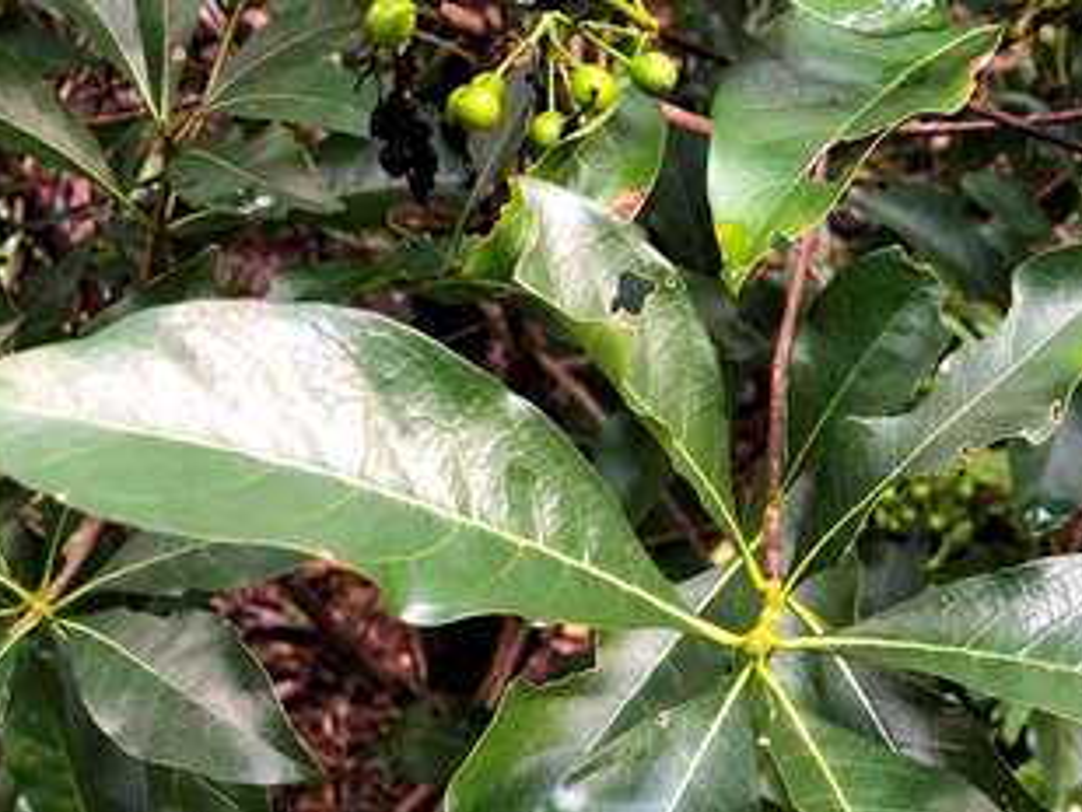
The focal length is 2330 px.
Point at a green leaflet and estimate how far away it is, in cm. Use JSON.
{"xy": [320, 456], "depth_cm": 36.1}
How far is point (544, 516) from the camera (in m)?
0.38
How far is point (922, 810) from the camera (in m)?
0.39
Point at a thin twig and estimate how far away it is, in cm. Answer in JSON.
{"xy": [782, 400], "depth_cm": 45.5}
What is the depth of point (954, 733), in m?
0.44
